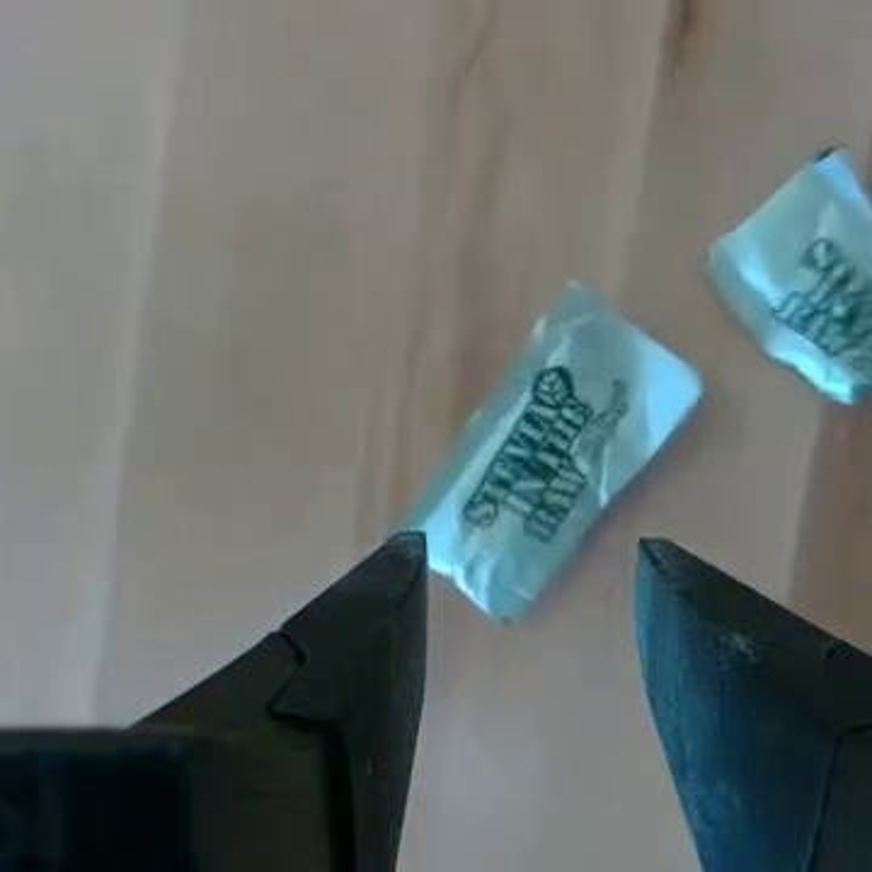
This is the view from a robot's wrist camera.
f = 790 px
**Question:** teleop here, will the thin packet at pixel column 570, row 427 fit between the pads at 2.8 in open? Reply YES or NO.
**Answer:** YES

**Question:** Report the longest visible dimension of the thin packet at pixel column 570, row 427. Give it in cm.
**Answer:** At full length, the thin packet at pixel column 570, row 427 measures close to 5.9 cm.

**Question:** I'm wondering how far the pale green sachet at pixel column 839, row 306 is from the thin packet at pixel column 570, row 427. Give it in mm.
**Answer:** distance from the thin packet at pixel column 570, row 427 to the pale green sachet at pixel column 839, row 306 is roughly 55 mm

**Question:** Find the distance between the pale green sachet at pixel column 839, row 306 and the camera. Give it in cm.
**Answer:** The pale green sachet at pixel column 839, row 306 has a depth from the camera of 14.7 cm.

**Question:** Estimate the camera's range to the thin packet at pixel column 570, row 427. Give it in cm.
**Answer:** From where the picture was taken, the thin packet at pixel column 570, row 427 is about 14.9 cm away.

